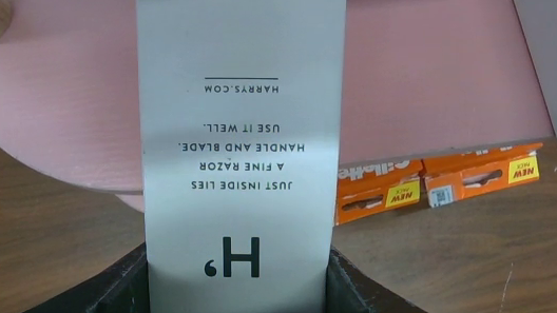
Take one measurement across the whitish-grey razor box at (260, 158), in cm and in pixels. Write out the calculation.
Actual span: about 5.4 cm
Opposite edges: (142, 158), (338, 158)
Span in the image = 338 - 142 = 196 px
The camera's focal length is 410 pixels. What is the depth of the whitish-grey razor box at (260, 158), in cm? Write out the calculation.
Depth = focal length * actual span / span in the image = 410 * 5.4 / 196 = 11.3 cm
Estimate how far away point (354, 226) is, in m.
0.36
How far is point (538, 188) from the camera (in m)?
0.37
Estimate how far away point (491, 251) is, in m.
0.36
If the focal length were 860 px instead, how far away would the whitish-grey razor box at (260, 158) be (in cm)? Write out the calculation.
Depth = focal length * actual span / span in the image = 860 * 5.4 / 196 = 23.7 cm
